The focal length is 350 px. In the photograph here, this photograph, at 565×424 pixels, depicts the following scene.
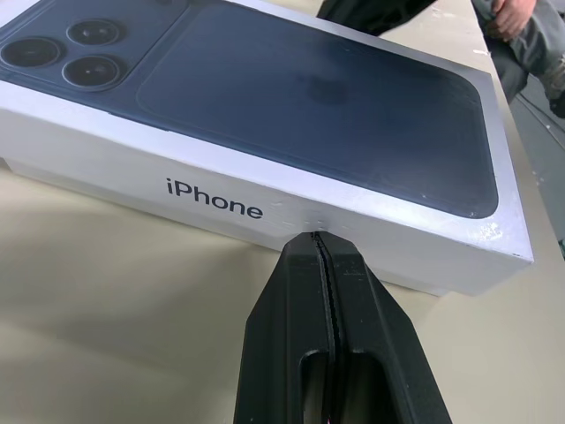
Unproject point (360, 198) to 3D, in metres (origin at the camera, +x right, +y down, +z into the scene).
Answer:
(0.020, -0.004, 0.091)

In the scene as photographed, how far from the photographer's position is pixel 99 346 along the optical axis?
0.096 m

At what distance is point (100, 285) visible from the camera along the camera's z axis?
0.103 m

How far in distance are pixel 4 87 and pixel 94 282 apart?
58mm

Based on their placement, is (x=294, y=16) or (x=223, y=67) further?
(x=294, y=16)

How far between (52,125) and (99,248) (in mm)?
38

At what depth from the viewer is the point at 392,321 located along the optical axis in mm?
62

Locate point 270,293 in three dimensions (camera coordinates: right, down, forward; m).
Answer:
(-0.003, 0.016, 0.070)

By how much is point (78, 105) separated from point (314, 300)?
8.0 cm

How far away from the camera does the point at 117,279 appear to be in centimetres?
10.4

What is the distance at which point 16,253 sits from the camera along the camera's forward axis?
0.336ft

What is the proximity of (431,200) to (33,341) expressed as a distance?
116 mm

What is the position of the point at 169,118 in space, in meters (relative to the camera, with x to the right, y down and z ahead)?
(-0.031, -0.026, 0.095)

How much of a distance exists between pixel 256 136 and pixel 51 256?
0.236 ft

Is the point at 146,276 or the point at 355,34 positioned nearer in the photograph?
the point at 146,276

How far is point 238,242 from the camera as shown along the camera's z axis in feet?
0.375

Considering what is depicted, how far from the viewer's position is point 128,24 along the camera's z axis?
0.364 feet

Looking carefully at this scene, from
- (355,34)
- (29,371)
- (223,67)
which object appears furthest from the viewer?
(355,34)

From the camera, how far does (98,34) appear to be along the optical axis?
10.6cm

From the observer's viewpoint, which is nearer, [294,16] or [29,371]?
[29,371]

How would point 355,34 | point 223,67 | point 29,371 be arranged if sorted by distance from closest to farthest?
point 29,371, point 223,67, point 355,34

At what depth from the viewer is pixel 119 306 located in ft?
0.334

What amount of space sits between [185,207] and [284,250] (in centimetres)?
4.2
